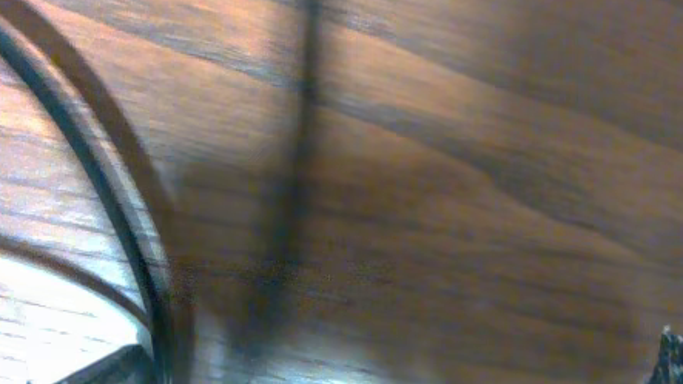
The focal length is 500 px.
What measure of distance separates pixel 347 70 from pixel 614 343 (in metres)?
0.074

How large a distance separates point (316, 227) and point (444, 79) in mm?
36

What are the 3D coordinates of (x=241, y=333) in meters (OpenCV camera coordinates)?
(-0.019, 0.027, 0.098)

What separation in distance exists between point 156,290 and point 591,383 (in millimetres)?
87

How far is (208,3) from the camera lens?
0.307 ft

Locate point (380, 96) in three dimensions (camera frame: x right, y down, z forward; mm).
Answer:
(7, -17, 92)

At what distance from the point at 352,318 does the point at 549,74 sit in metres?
0.059

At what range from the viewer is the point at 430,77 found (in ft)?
0.300

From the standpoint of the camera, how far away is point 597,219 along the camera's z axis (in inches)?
3.59

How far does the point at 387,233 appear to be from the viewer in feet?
0.309

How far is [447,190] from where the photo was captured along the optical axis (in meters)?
0.093

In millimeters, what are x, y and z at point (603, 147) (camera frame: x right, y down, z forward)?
(49, -9, 90)

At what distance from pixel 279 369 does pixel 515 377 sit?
0.047 meters

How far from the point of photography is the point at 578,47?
8.9 cm

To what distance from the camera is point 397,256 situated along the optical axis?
0.094 m

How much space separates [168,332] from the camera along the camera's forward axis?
9.9cm

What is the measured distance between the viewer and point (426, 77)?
9.2 centimetres

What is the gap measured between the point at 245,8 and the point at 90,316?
0.213ft
